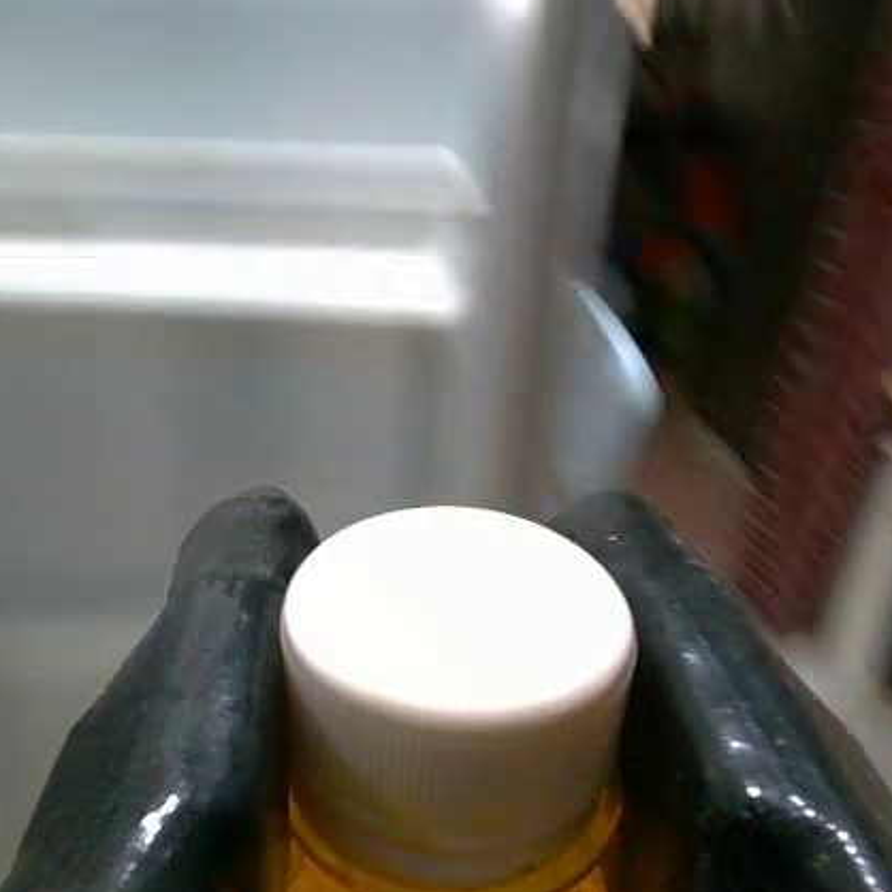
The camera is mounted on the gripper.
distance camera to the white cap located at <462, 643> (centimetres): 6.5
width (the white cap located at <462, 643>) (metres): 0.025
